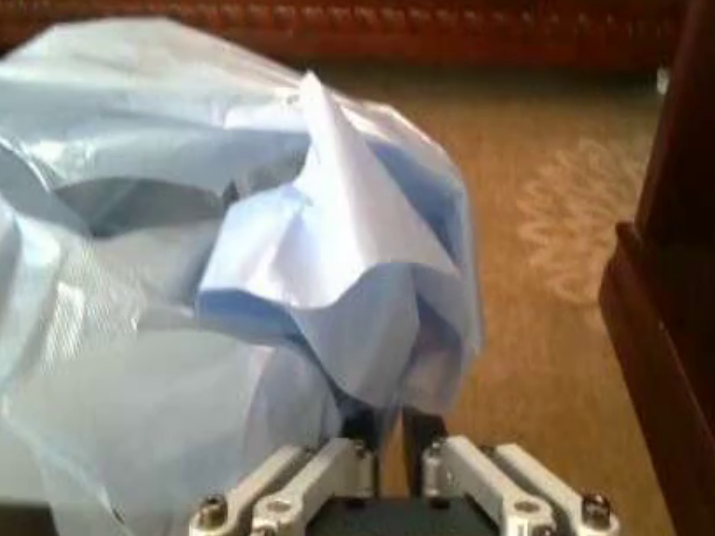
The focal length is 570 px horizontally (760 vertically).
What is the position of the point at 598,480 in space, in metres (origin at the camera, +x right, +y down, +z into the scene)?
(0.198, 0.131, 0.472)

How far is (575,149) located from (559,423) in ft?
1.410

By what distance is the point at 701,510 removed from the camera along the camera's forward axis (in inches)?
16.07

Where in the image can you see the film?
(393,323)

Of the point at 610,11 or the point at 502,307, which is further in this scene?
the point at 610,11

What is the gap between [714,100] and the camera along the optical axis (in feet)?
1.605

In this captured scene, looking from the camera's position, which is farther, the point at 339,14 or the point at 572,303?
the point at 339,14

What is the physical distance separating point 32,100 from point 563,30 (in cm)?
77.2

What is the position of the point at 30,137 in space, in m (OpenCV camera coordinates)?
(-0.125, -0.037, 0.214)

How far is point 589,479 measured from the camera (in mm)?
474

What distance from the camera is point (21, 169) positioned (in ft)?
0.706

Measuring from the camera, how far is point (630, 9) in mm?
812

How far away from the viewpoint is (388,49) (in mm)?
842

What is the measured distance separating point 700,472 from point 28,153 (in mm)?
445

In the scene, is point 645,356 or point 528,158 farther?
point 528,158

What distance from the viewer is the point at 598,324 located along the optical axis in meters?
0.592

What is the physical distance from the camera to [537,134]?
2.867 ft

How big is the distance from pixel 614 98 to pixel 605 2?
179 mm
